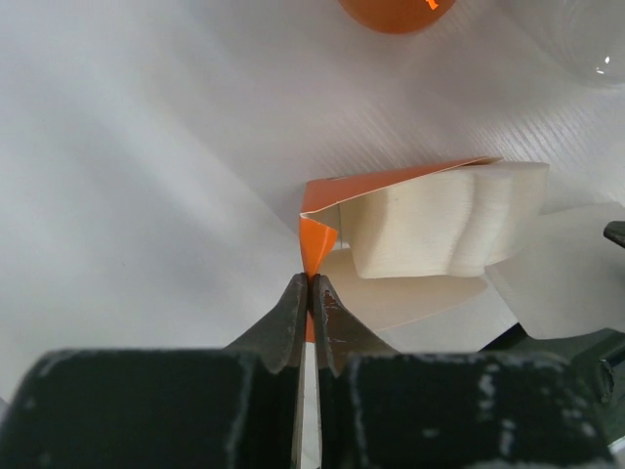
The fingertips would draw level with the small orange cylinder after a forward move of 176 mm.
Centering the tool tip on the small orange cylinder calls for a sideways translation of 53 mm to the right.
